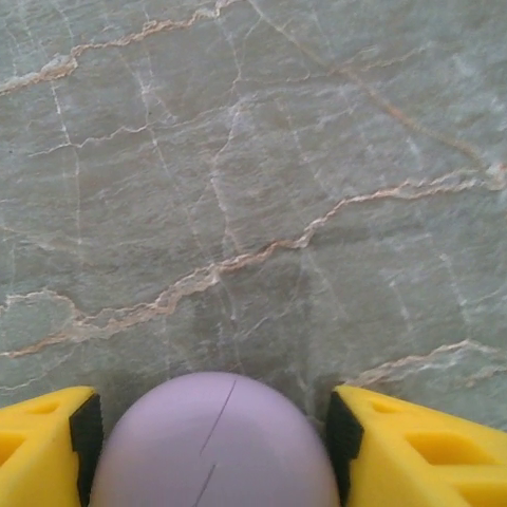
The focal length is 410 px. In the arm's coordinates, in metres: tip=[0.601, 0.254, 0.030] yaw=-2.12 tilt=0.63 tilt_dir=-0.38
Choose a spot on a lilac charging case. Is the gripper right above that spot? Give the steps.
Lilac charging case: at (213, 459)
Going straight down, the gripper lands at: (213, 405)
Offset right in the image ~ 0.002 m
Offset up in the image ~ -0.008 m
Image right, in the arm's axes = (cos(yaw), sin(yaw)) = (cos(-2.12), sin(-2.12)) = (-0.522, -0.853)
Image up, in the arm's axes = (-sin(yaw), cos(yaw)) = (0.853, -0.522)
Move = offset right * image right + offset up * image up = 0.002 * (-0.522, -0.853) + (-0.008) * (0.853, -0.522) = (-0.008, 0.002) m
New position = tip + move = (0.601, 0.254) + (-0.008, 0.002) = (0.593, 0.256) m
Distance to move = sqrt((-0.008)**2 + 0.002**2) = 0.008 m
Lined up (within 0.02 m)? 0.008 < 0.02, so yes
